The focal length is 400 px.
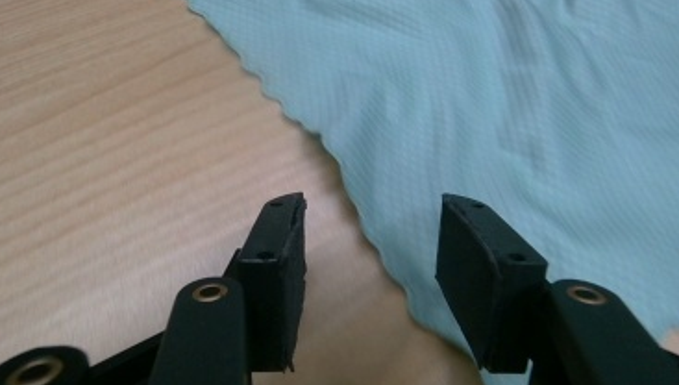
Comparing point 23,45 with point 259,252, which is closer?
point 259,252

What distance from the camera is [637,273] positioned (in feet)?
0.391

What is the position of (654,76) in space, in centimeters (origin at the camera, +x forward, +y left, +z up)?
(16.2, -12.5, 4.6)

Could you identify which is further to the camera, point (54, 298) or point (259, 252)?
point (54, 298)

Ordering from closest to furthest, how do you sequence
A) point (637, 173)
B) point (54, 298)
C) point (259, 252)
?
point (259, 252) < point (54, 298) < point (637, 173)

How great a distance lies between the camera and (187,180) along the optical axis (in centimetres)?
12.4

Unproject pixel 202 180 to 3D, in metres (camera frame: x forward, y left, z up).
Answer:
(0.125, 0.043, 0.004)

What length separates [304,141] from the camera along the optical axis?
135 mm

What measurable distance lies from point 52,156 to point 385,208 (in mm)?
107

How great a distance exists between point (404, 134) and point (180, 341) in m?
0.103

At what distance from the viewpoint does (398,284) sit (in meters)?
0.113

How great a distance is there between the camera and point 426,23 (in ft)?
0.552

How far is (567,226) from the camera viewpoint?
0.125 metres

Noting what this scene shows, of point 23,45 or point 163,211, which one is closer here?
point 163,211

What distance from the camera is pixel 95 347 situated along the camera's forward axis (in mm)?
99

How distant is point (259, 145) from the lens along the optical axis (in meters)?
0.133

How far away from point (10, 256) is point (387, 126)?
12.0 centimetres

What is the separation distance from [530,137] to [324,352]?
3.97 inches

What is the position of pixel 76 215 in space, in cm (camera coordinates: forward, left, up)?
(11.6, 7.7, -0.7)

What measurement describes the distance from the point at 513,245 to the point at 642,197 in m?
0.090

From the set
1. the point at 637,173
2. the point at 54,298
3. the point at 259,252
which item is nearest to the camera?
the point at 259,252

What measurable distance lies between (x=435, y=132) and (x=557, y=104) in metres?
0.050

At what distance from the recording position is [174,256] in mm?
112
